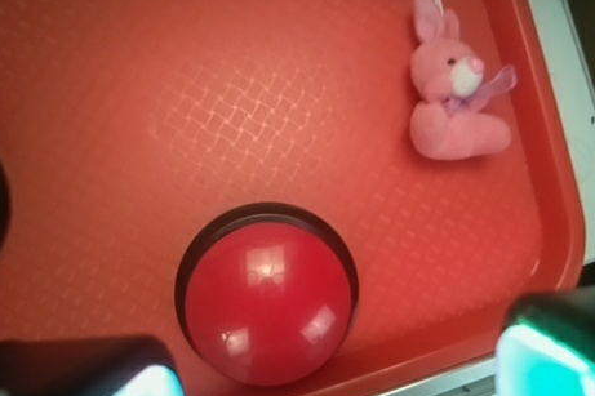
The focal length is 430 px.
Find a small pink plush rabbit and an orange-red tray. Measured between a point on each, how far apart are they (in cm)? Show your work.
Small pink plush rabbit: at (449, 125), depth ≈ 20.5 cm
Orange-red tray: at (177, 59), depth ≈ 21.1 cm
Offset across the image ≈ 13.9 cm
Depth offset = 21.1 - 20.5 = 0.6 cm
Total distance = sqrt(offset across the image^2 + depth offset^2) = sqrt(13.9^2 + 0.6^2) = 13.9 cm
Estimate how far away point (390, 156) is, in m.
0.229
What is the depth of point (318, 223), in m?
0.203
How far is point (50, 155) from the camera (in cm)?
19.9
